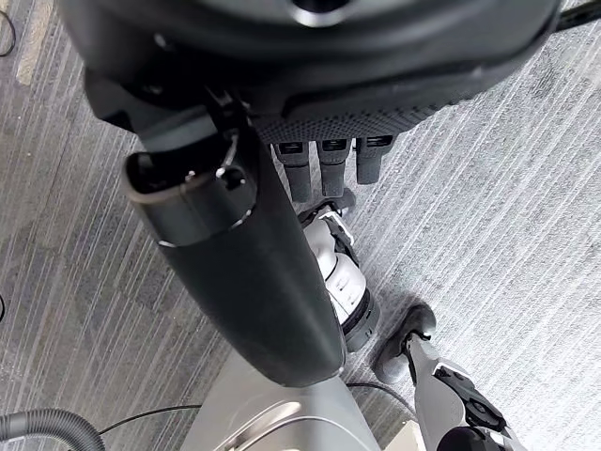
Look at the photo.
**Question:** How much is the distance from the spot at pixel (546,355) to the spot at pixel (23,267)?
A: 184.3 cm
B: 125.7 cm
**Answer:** B

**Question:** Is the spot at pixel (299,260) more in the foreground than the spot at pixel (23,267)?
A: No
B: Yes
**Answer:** B

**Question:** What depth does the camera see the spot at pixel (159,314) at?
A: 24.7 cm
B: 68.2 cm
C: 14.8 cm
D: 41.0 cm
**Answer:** B

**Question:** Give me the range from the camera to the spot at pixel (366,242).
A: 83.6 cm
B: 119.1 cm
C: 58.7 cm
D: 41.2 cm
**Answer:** C

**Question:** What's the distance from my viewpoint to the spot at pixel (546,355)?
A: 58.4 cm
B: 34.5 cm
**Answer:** A

